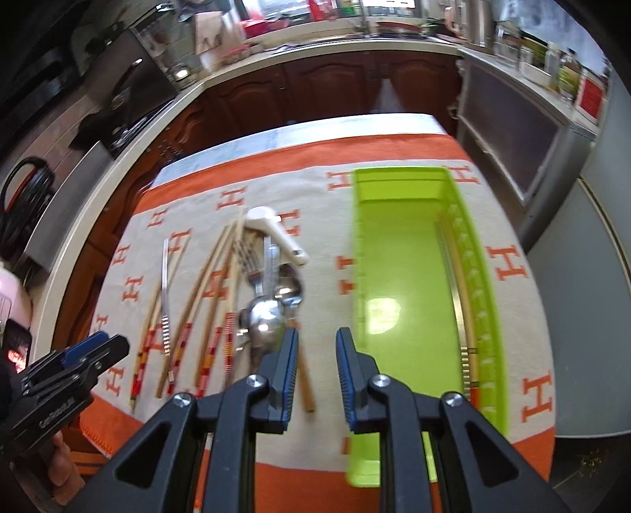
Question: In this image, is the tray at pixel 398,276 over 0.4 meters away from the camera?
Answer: nope

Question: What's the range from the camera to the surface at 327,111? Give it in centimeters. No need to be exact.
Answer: Approximately 88 centimeters.

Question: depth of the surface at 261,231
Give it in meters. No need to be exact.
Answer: The surface at 261,231 sits about 0.30 meters away.

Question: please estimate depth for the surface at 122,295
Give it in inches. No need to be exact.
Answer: That's 12 inches.

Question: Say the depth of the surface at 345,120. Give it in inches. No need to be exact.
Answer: 16 inches or so.

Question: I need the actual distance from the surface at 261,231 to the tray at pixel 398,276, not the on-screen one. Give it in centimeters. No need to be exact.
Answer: It's about 17 centimeters.

